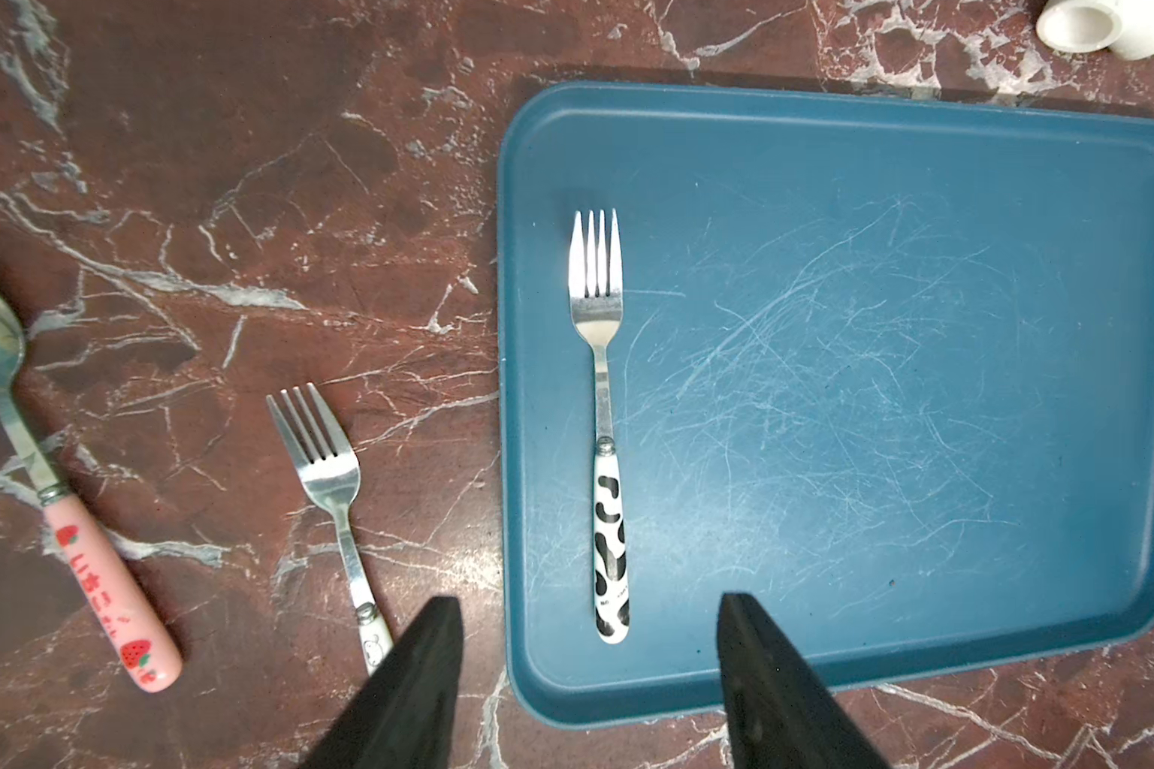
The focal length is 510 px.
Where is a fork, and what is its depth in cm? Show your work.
Location: (597, 276)
Edges: (594, 212), (602, 640)
Span in pixels = √((602 - 594)² + (640 - 212)²) = 428 px
True span ≈ 17.8 cm
Distance from the camera = focal length · true span / span in pixels = 510 · 17.8 / 428 = 21.2 cm
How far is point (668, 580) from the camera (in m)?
0.24
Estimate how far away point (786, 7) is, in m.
0.24
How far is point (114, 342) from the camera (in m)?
0.20
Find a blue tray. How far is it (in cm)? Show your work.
Location: (902, 351)
Edges: (853, 97), (853, 685)
Span in pixels = 685 - 97 = 588 px
True span ≈ 27.4 cm
Distance from the camera = focal length · true span / span in pixels = 510 · 27.4 / 588 = 23.8 cm
